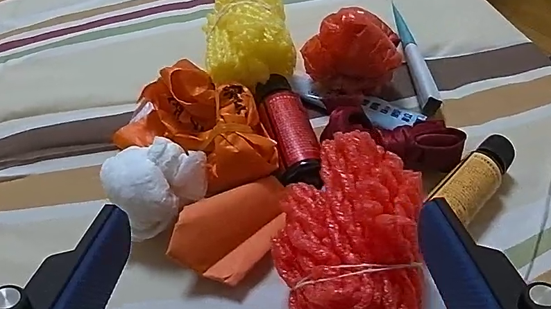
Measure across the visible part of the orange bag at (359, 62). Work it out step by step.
Real size ≈ 4.6 cm
Edges: (318, 32), (387, 83)
Size in the image = √((387 − 318)² + (83 − 32)²) = 86 px
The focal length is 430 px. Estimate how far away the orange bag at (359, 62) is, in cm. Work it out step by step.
Depth = focal length × real size ÷ size in the image = 430 × 4.6 ÷ 86 = 23.0 cm
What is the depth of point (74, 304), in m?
0.074
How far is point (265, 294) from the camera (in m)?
0.165
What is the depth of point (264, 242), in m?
0.174
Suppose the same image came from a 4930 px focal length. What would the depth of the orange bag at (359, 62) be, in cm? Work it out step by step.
Depth = focal length × real size ÷ size in the image = 4930 × 4.6 ÷ 86 = 263.7 cm
